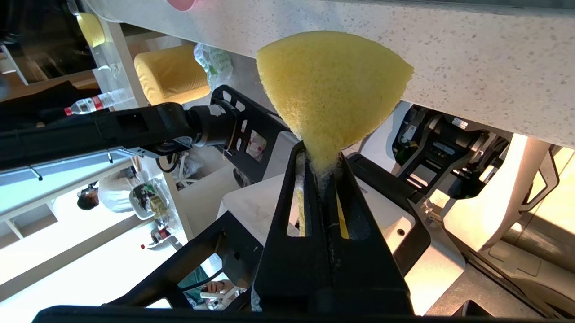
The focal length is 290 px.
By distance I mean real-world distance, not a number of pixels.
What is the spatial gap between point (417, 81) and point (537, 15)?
0.108m

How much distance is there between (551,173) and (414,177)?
0.350 meters

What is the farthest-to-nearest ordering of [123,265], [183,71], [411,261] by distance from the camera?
1. [123,265]
2. [183,71]
3. [411,261]

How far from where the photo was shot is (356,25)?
337 mm

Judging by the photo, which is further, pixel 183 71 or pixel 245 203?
pixel 183 71

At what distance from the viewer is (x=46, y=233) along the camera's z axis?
3468 mm

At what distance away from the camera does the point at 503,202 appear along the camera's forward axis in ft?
2.849

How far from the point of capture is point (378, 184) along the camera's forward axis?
48.2cm

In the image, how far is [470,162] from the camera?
98.9 centimetres

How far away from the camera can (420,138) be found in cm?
101.0

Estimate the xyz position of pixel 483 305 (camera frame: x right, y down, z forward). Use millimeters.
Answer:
(258, 188, 378)

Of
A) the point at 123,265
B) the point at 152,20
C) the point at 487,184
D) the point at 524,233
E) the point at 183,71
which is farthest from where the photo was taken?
the point at 123,265

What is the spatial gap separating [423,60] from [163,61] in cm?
206.8

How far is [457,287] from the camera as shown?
391 mm

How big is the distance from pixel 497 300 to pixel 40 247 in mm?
4325

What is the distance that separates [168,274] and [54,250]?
3.967 metres

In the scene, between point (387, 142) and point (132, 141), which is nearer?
point (132, 141)

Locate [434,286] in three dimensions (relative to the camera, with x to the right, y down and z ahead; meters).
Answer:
(0.208, 0.177, 0.410)

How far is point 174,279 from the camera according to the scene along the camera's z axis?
0.295m

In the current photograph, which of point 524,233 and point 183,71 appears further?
point 183,71

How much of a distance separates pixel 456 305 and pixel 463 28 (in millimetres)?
359

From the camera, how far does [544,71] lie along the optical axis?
23.5 cm

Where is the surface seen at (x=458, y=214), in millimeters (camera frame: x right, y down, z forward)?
(587, 177, 990)
